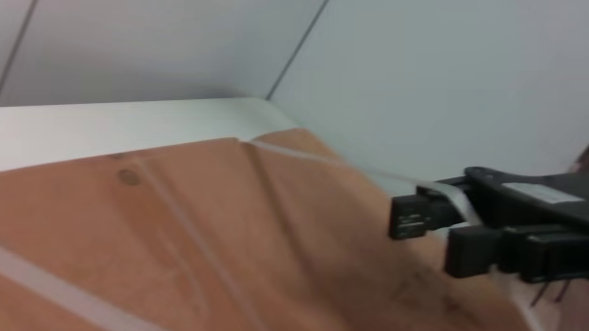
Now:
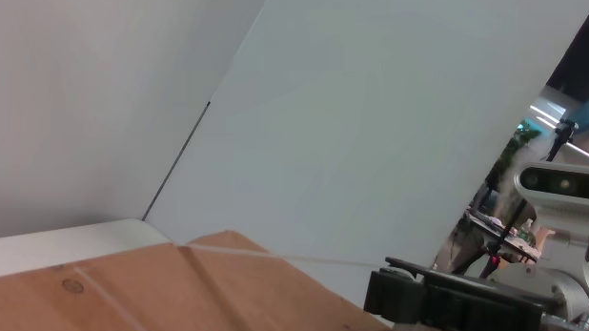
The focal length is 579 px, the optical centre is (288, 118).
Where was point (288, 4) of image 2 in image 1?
out of view
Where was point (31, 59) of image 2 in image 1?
out of view
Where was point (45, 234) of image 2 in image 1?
[179, 101]
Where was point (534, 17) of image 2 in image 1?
out of view
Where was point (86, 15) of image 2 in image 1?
out of view
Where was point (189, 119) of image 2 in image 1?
out of view
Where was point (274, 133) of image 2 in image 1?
[406, 13]
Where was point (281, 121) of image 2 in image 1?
[416, 0]
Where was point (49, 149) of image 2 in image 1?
[182, 18]
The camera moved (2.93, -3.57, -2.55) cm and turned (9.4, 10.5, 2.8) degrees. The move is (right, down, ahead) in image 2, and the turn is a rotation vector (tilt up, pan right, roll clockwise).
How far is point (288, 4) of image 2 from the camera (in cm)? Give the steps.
Match in image 1: out of view, so can't triangulate
Estimated depth ≈ 84.1 cm
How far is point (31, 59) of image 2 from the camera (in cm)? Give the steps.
Match in image 1: out of view, so can't triangulate
Estimated depth ≈ 63.1 cm
